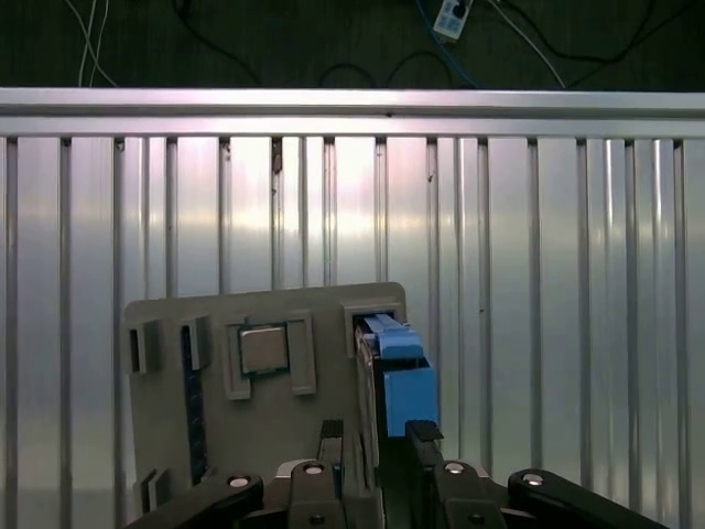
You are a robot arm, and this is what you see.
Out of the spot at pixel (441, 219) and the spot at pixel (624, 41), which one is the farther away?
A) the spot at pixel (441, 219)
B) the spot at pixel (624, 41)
B)
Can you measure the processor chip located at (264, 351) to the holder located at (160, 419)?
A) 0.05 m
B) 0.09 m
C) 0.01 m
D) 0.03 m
B)
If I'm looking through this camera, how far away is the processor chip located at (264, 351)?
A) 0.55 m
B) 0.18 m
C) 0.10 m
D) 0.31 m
D)
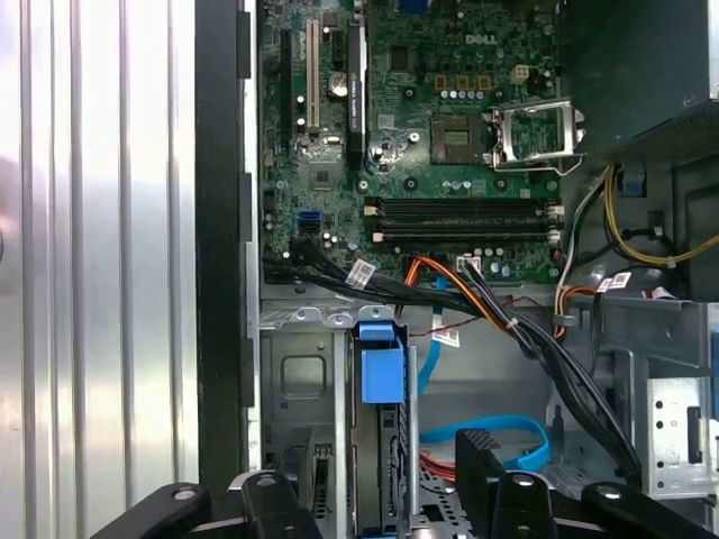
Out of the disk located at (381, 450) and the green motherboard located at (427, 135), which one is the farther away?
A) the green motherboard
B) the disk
A)
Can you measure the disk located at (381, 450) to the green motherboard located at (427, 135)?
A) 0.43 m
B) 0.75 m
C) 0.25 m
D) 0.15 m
C)
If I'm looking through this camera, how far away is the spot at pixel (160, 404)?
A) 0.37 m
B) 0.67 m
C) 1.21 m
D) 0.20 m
A)
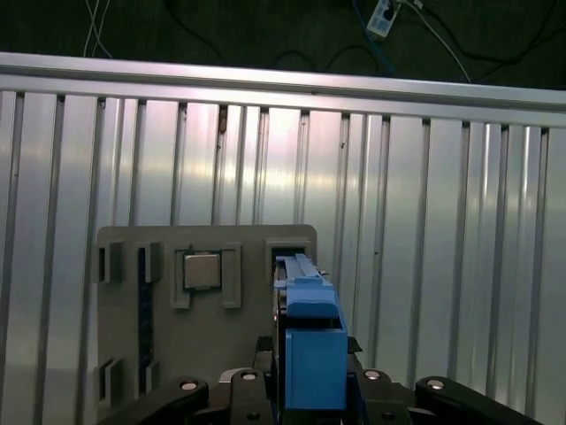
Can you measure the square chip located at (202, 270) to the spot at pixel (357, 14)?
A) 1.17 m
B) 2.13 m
A)
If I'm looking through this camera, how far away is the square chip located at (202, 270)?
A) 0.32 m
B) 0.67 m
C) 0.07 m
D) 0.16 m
A)
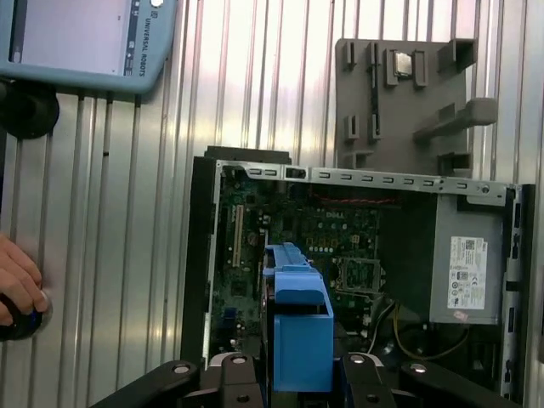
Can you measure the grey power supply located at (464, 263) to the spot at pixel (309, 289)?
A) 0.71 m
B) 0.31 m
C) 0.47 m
B)
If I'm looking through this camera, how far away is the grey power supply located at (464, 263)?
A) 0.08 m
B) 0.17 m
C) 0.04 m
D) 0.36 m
D)
